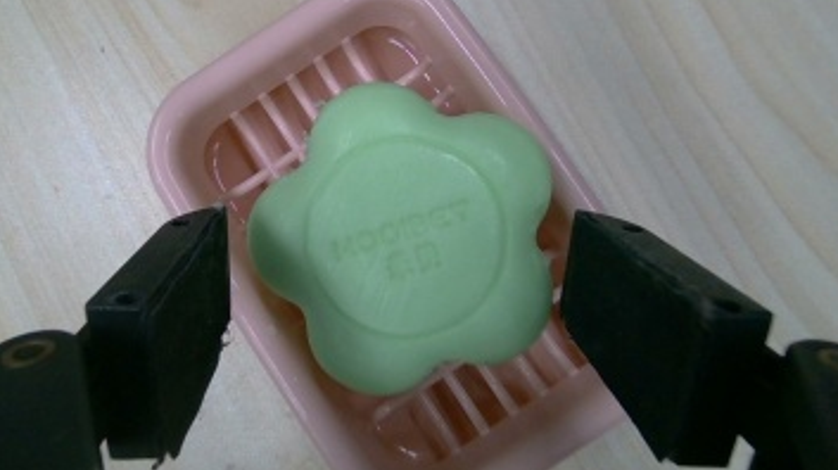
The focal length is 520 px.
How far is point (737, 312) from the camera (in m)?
0.063
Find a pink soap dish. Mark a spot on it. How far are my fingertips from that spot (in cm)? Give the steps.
Where the fingertips would meet: at (386, 231), depth ≈ 11.2 cm
Pink soap dish: at (492, 421), depth ≈ 12.8 cm
Ahead = object depth − fingertip depth = 12.8 − 11.2 = 1.6 cm
Right of the fingertips ≈ 2.8 cm
Down from the fingertips ≈ 4.8 cm
Distance = √(ahead² + right² + down²) = √(1.6² + 2.8² + 4.8²) = 5.8 cm
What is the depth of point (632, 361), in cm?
7.7
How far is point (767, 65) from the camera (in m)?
0.148
